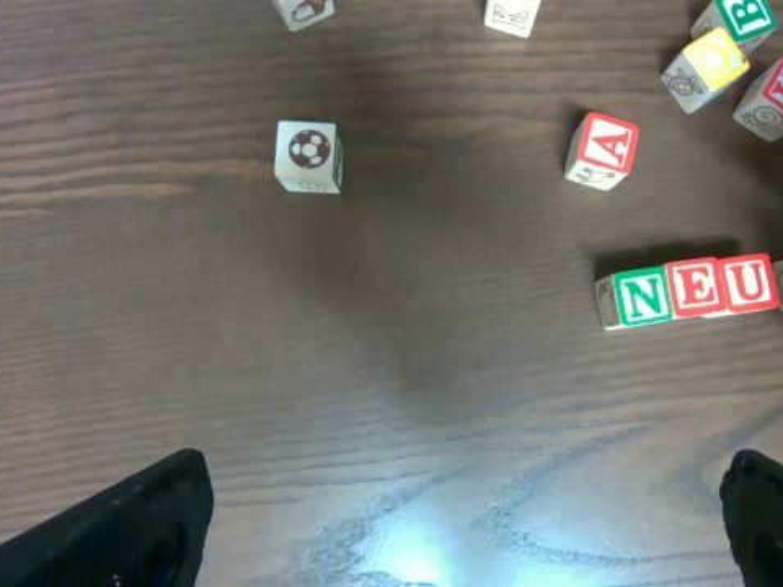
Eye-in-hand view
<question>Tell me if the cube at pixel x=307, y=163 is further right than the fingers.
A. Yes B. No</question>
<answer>B. No</answer>
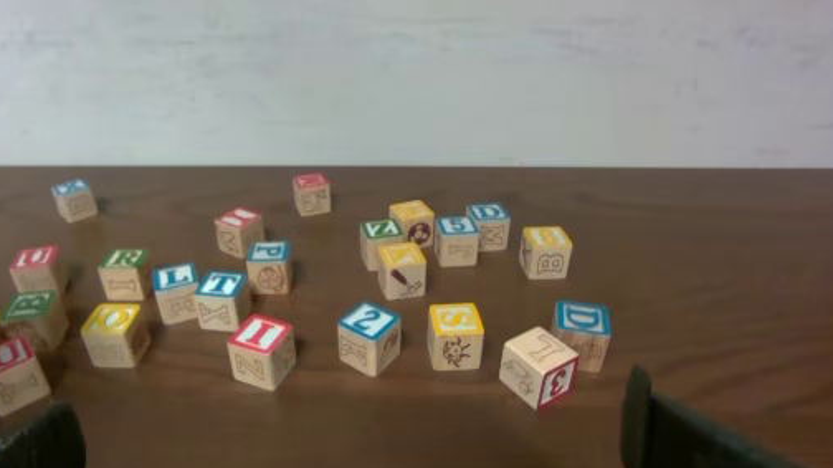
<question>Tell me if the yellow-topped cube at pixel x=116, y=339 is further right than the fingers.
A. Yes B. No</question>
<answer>B. No</answer>
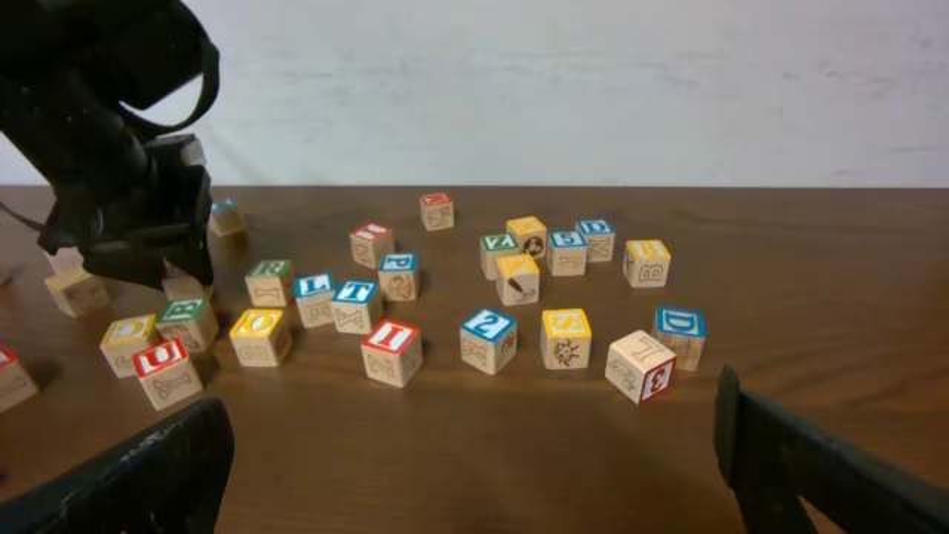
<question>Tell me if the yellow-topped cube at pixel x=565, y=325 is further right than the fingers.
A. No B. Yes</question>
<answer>B. Yes</answer>
